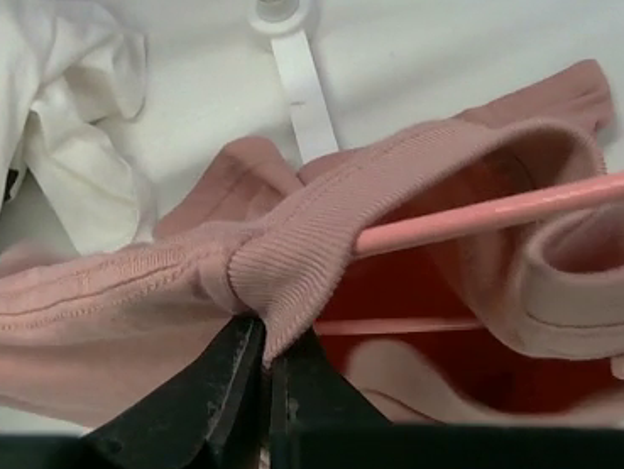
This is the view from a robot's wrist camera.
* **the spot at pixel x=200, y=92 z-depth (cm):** 55.5
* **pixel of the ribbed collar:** x=317, y=231
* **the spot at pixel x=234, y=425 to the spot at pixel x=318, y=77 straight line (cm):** 47.8
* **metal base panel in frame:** NO
